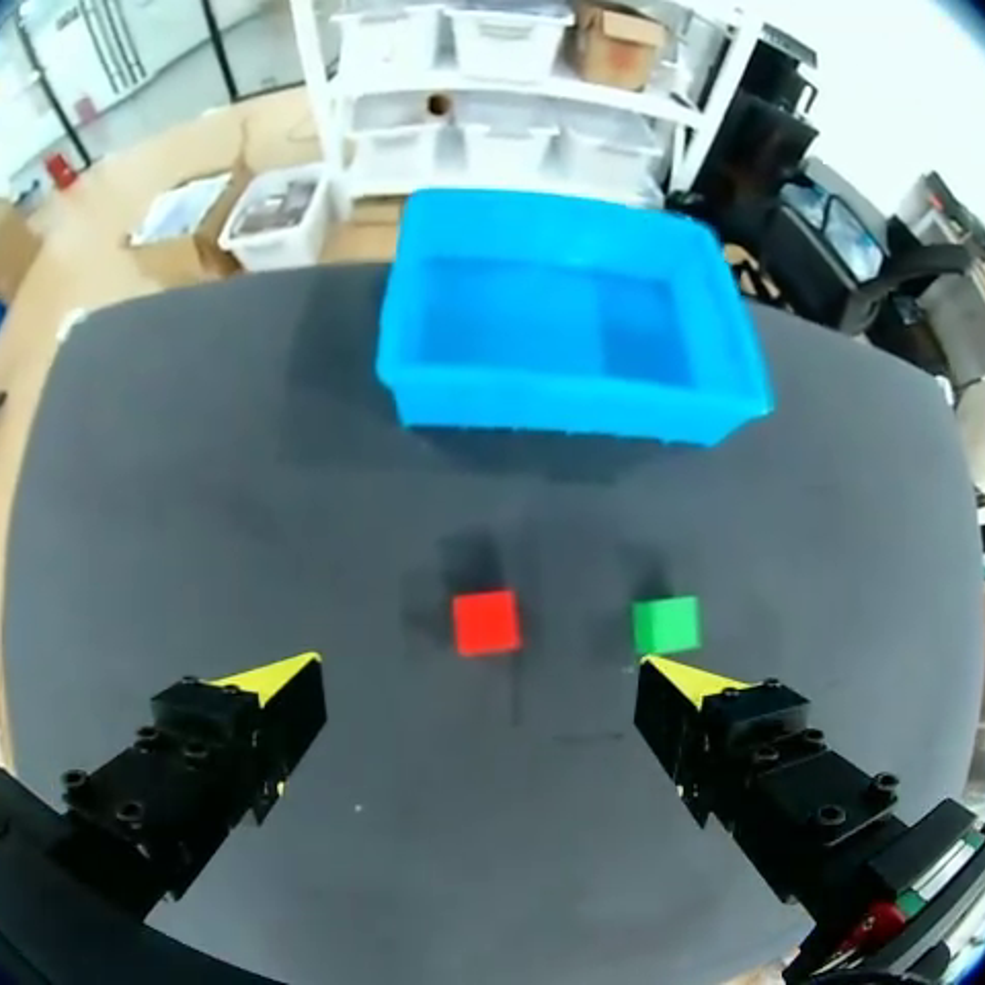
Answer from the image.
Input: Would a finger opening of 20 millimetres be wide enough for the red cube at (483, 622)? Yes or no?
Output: No
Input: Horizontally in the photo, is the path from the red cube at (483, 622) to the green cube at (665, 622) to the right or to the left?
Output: Right
